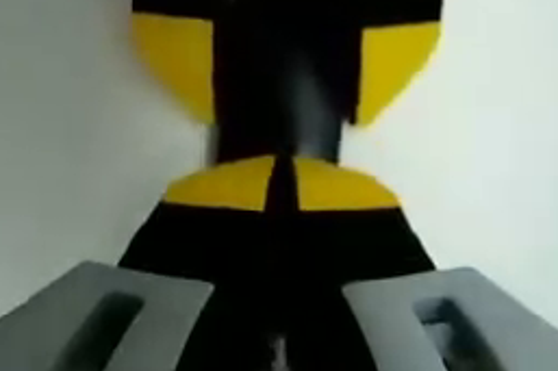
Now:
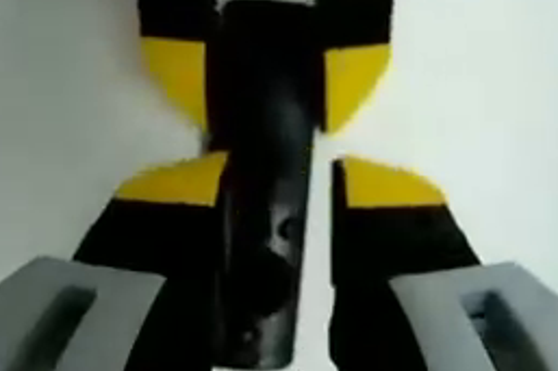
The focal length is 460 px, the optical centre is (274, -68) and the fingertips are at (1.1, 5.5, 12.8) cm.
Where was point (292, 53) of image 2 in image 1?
[317, 28]
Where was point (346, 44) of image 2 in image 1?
[387, 21]
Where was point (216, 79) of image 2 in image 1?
[224, 64]
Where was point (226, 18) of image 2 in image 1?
out of view
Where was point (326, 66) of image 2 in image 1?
[362, 46]
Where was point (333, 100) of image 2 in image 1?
[367, 88]
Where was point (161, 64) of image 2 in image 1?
[160, 50]
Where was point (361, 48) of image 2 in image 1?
[406, 26]
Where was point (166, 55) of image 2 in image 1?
[163, 38]
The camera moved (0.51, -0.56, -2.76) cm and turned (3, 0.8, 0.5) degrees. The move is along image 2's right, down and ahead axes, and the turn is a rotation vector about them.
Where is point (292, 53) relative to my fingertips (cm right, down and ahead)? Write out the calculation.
Same point in image 1: (317, 28)
Lens distortion: small
With the camera's turn undone = (317, 28) rotated by (-3, -0.8, -0.5) degrees = (312, 53)
Shift in x = 312 - 292 = 20 px
Pixels from centre = 312 - 274 = 38 px
Depth = (focal length * move right - pixels from centre * move ahead) / shift = (460 * 0.51 - 38 * (-2.76)) / 20 = (234.6 - (-104.88)) / 20 = 339.48 / 20 = 17.0 cm
Right of the camera = (x - centre x) * depth / focal length = (292 - 274) * 17.0 / 460 = 0.7 cm
Down from the camera = (y - centre y) * depth / focal length = (53 - (-68)) * 17.0 / 460 = 4.5 cm
Offset = (right, down, depth) - fingertips = (0.7, 4.5, 17.0) - (1.1, 5.5, 12.8) = (-0.4, -1.0, 4.2) cm
Between the fingers? no
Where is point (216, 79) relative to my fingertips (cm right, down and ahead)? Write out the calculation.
Same point in image 1: (224, 64)
Lens distortion: too large to triangulate
Depth: about 14.9 cm
Right of the camera: about -2.0 cm
Down from the camera: about 4.9 cm
Offset = (right, down, depth) - fingertips = (-2.0, 4.9, 14.9) - (1.1, 5.5, 12.8) = (-3.1, -0.6, 2.1) cm
Between the fingers? no
